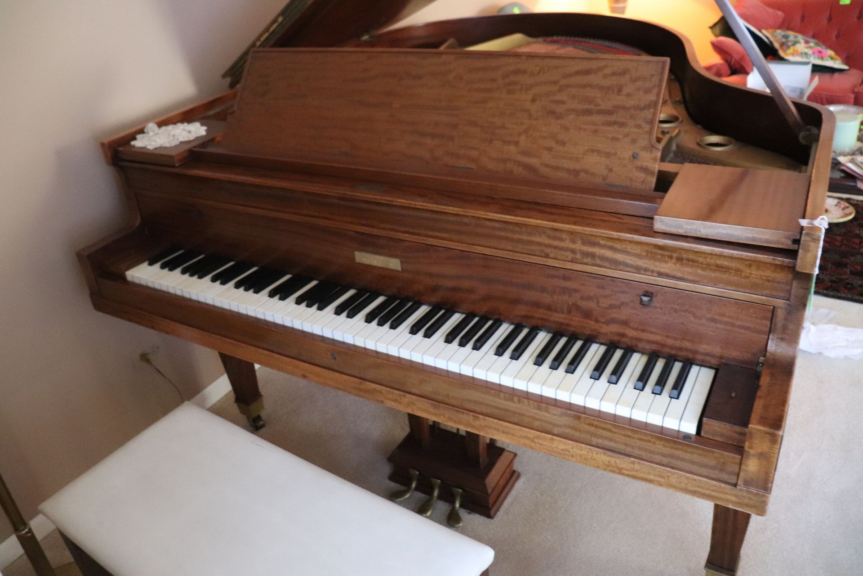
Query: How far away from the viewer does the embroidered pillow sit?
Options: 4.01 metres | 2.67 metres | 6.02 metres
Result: 4.01 metres
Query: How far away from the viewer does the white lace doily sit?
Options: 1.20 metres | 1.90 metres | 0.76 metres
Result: 1.90 metres
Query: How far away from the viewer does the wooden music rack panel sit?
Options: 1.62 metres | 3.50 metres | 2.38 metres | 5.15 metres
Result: 1.62 metres
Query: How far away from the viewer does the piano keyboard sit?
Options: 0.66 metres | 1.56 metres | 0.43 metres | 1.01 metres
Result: 1.56 metres
